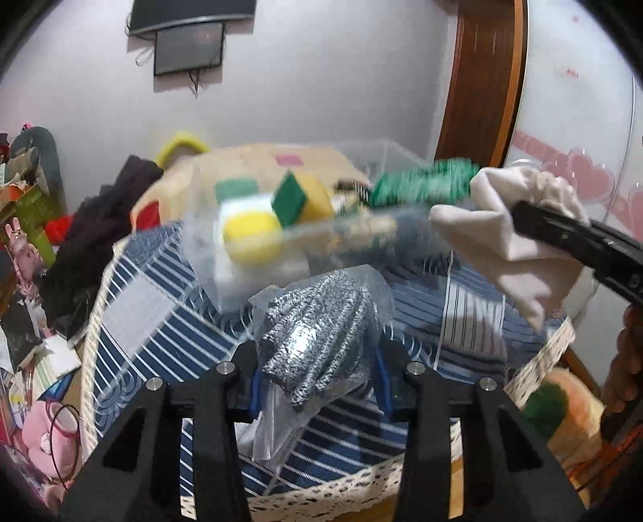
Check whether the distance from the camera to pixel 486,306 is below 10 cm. No
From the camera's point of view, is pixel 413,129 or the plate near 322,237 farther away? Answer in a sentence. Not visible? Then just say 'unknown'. unknown
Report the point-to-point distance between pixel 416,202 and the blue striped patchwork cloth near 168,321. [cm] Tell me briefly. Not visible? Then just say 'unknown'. Approximately 24.1 cm.
